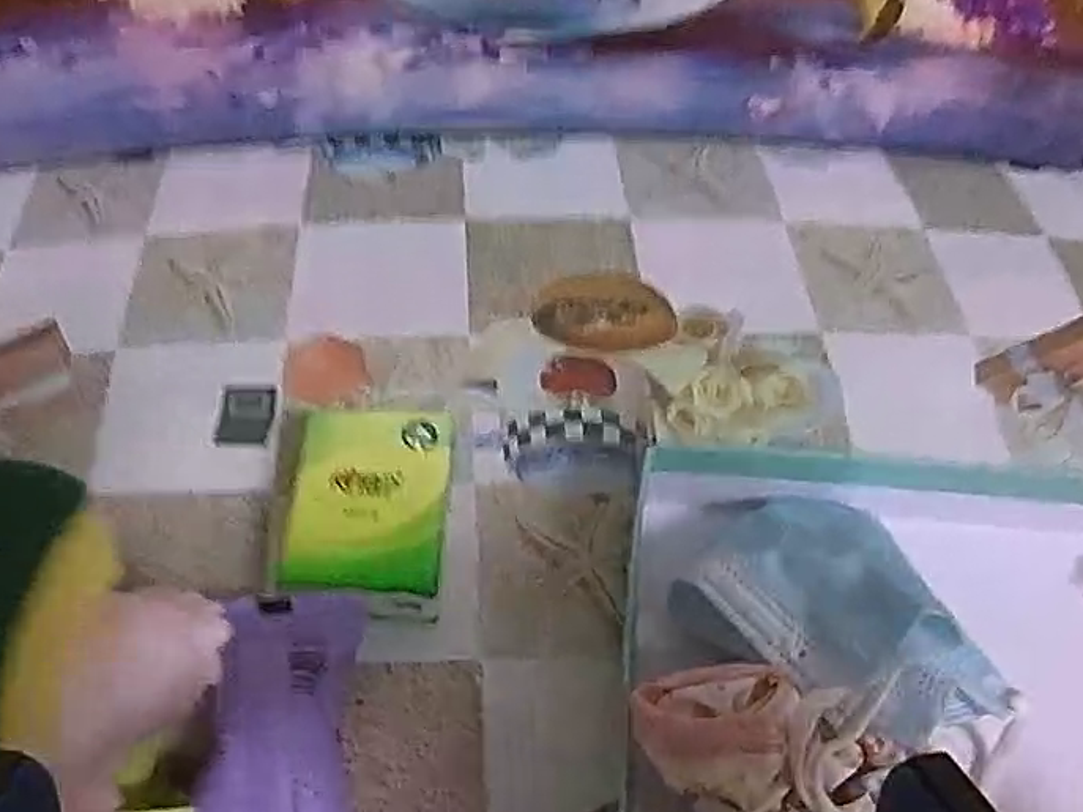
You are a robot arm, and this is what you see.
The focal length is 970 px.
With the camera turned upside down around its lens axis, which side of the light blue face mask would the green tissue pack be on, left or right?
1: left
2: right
2
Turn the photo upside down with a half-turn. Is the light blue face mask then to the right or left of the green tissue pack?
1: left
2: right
1
